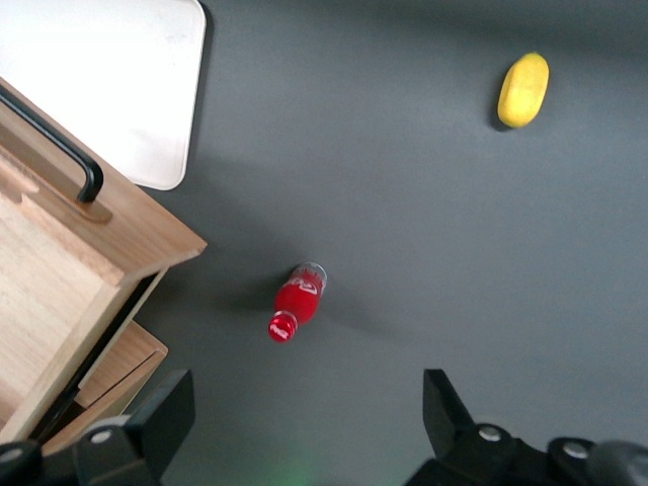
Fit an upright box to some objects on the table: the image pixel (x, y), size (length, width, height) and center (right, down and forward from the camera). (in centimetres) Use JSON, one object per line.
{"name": "red soda bottle", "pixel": [296, 303], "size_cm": [4.9, 4.1, 19.1], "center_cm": [-2.8, 6.3, 50.2]}

